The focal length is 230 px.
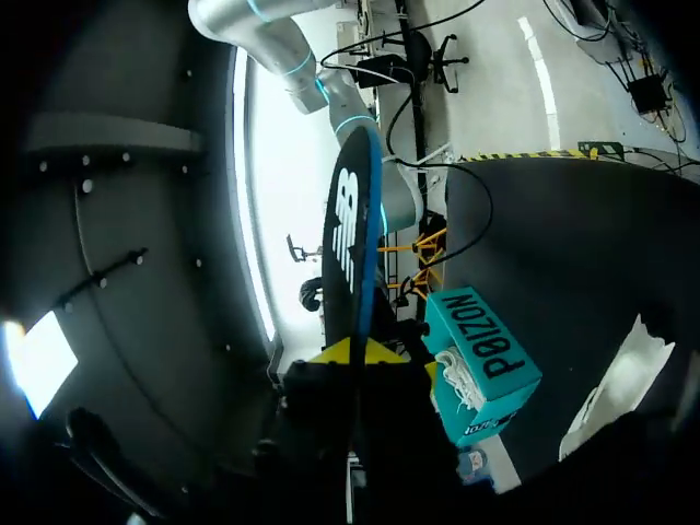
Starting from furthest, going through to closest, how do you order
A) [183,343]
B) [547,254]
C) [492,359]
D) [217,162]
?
[217,162]
[183,343]
[492,359]
[547,254]

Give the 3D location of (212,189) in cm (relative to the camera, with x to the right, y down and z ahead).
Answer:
(-193.5, -92.8, 262.0)

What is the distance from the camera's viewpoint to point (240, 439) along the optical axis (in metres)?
2.110

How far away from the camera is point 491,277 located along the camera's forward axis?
22.05 inches

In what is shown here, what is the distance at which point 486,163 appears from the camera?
0.521 metres

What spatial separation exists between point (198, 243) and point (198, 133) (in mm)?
1521

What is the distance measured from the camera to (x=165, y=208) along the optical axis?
201.4cm

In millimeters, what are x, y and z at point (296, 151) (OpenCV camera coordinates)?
(-762, -1408, 2762)

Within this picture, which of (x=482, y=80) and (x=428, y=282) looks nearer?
(x=482, y=80)

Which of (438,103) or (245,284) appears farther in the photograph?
(245,284)

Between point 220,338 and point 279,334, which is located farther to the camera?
point 279,334

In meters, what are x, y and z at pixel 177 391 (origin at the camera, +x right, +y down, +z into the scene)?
(-1.981, 1.494, 1.672)

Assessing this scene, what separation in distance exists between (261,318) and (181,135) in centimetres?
278.6

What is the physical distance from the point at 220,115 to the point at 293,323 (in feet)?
11.278

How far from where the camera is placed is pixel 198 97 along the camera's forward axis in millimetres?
2047

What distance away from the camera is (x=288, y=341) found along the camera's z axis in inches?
151.76

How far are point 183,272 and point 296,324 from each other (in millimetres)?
2061

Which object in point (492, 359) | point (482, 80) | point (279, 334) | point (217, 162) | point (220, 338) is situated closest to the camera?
point (492, 359)

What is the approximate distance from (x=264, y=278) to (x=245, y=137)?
2.160m

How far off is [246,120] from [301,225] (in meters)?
1.763

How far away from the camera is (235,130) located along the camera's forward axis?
2.403 metres

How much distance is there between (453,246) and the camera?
2.673ft

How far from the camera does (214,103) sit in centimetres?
217.9
